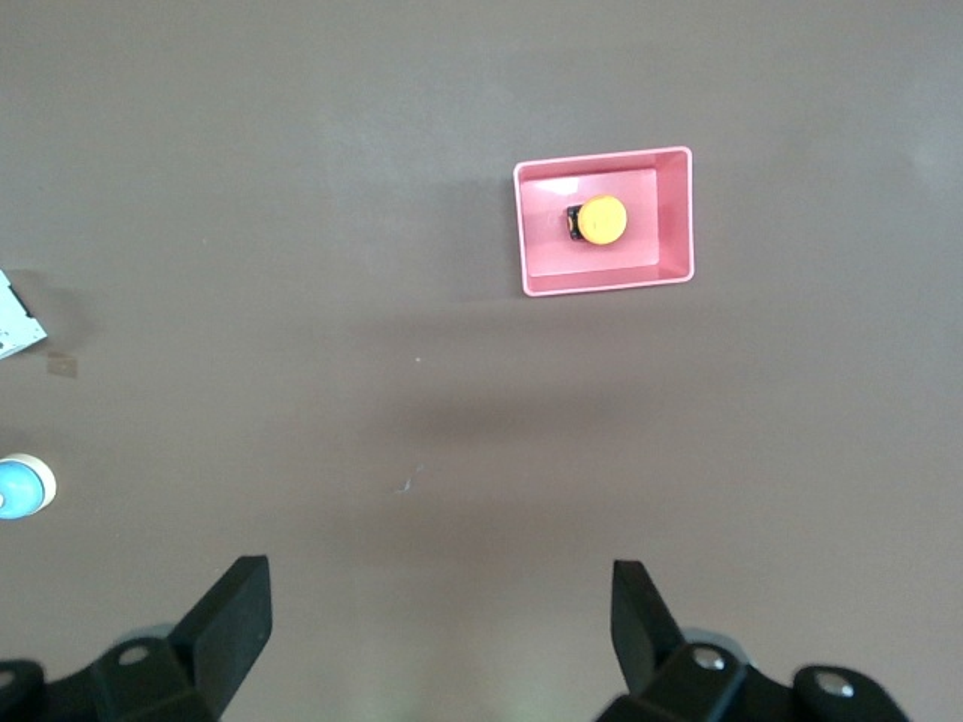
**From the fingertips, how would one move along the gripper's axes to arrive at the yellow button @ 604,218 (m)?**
0.109 meters right; 0.140 meters up; 0.322 meters forward

